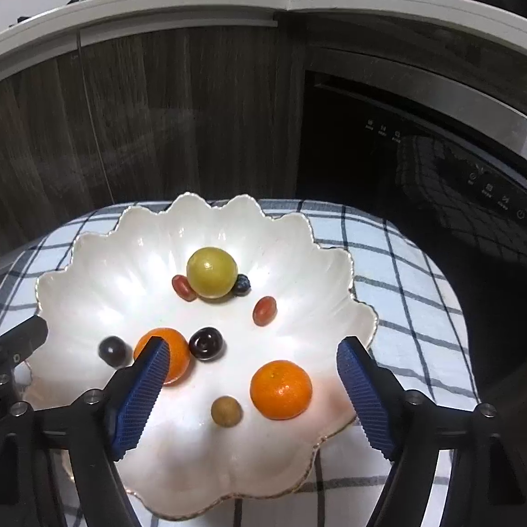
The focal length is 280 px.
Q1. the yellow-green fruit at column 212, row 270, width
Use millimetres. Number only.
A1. 47

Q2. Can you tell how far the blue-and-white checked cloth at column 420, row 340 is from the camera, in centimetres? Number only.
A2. 23.5

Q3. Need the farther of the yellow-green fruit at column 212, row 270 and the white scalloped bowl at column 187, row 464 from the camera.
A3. yellow-green fruit

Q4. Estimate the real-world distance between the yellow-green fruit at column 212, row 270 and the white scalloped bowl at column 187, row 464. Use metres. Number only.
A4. 0.162

